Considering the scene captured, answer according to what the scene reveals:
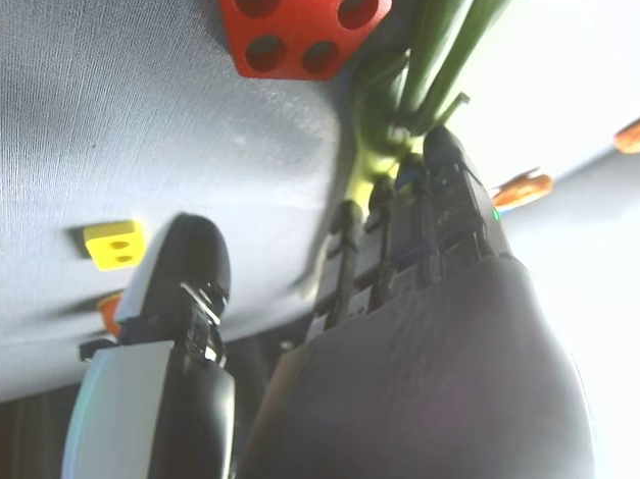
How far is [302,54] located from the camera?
0.105m

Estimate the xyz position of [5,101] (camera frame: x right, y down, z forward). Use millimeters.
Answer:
(-88, -39, 96)

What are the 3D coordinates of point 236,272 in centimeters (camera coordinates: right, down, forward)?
(-7.8, 3.1, 31.3)

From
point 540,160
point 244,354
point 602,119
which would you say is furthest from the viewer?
point 244,354

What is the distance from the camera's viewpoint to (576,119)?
0.256m

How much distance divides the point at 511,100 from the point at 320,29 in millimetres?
154

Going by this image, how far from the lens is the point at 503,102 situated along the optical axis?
195mm

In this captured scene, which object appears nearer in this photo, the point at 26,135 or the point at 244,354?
the point at 26,135

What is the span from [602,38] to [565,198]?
1.092 feet

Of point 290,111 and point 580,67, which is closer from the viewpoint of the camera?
point 290,111

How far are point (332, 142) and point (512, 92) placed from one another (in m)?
0.113

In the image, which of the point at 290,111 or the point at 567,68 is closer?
the point at 290,111

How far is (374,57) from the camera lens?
4.65 inches

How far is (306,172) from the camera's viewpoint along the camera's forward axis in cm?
18.6

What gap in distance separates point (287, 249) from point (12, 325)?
0.214m

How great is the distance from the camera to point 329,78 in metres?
0.118

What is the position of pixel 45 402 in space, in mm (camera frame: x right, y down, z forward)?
(-466, 277, 569)

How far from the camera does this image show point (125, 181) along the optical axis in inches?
5.75

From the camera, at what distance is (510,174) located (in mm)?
329

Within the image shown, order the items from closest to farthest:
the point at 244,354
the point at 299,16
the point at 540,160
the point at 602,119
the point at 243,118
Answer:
the point at 299,16 → the point at 243,118 → the point at 602,119 → the point at 540,160 → the point at 244,354

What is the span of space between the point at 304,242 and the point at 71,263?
0.163 meters

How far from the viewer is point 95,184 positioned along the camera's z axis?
141 millimetres

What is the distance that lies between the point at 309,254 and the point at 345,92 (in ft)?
0.709
